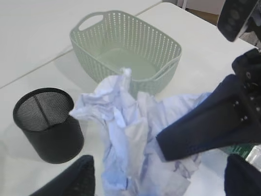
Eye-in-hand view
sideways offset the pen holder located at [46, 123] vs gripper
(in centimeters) Left: 19.6 centimeters
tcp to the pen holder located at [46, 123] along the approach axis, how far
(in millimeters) Approx. 283 millimeters
